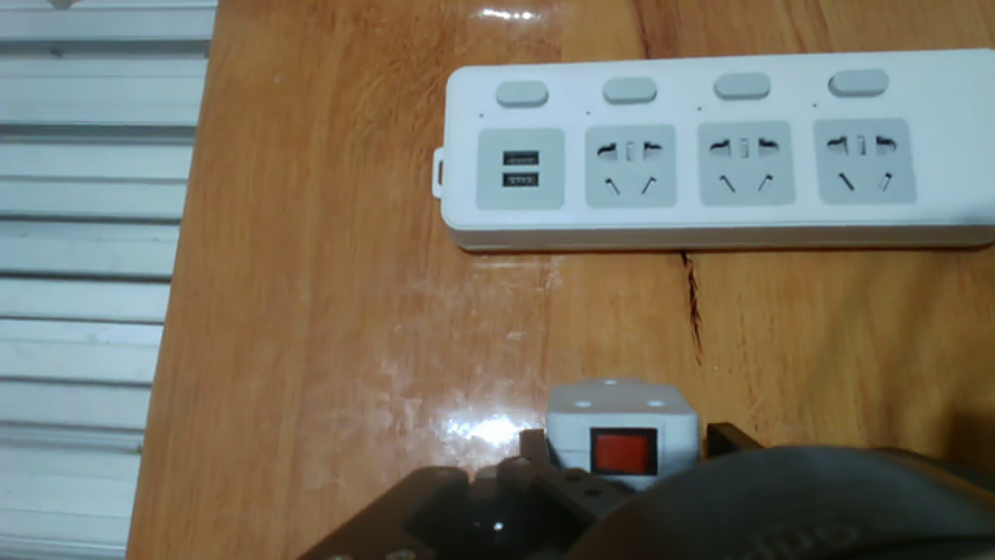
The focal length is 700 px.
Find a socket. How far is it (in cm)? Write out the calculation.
Pixel: (862, 145)
Edges: (816, 163), (912, 160)
Size in pixels = sqrt((912 - 816)^2 + (163 - 160)^2) = 96 px
True size ≈ 3.4 cm
Depth = focal length * true size / size in pixels = 700 * 3.4 / 96 = 24.8 cm
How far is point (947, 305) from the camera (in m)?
0.27
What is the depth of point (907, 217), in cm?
25.1
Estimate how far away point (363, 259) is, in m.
0.30
